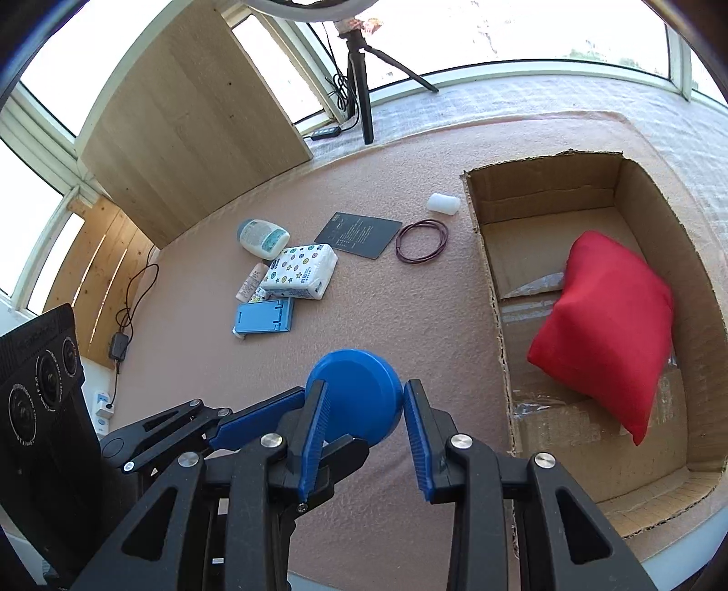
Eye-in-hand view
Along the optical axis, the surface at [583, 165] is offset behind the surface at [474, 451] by 8 cm.
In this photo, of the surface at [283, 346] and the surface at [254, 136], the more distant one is the surface at [254, 136].
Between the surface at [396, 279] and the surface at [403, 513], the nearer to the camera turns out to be the surface at [403, 513].
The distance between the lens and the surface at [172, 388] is 35 cm.
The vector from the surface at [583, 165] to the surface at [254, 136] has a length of 48 cm.
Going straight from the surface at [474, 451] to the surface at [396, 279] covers 20 cm.
